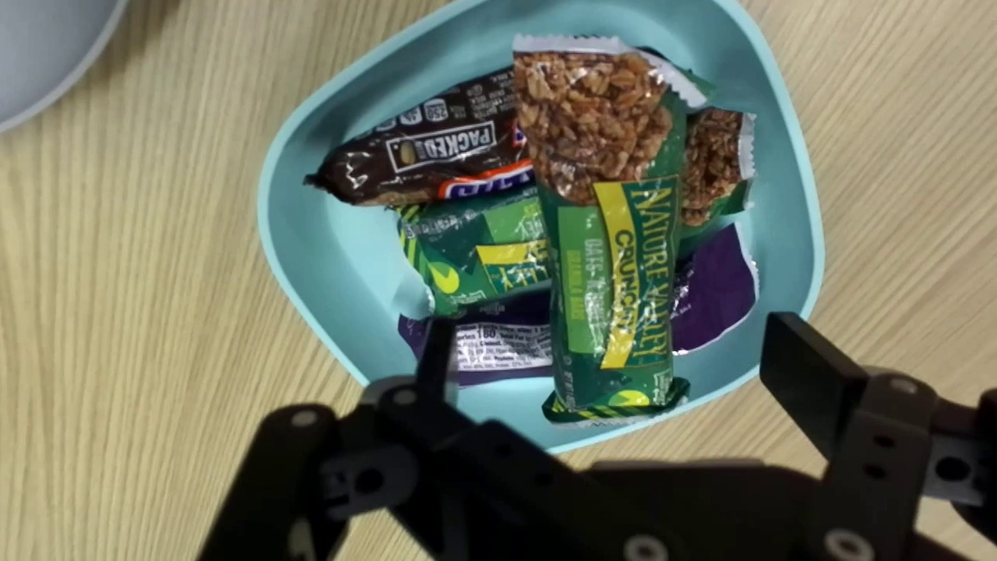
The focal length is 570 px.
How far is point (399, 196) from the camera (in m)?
0.203
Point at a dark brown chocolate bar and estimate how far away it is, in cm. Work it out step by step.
Location: (445, 139)
Edges: (405, 111), (430, 201)
Size in pixels = sqrt((430 - 405)^2 + (201 - 111)^2) = 93 px
Real size ≈ 3.2 cm
Depth = focal length * real size / size in pixels = 570 * 3.2 / 93 = 19.6 cm
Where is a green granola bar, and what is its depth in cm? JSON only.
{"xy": [607, 258], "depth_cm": 18.4}
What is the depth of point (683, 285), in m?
0.231
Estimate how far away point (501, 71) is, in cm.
19.6
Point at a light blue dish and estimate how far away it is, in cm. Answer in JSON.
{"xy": [315, 234], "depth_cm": 22.3}
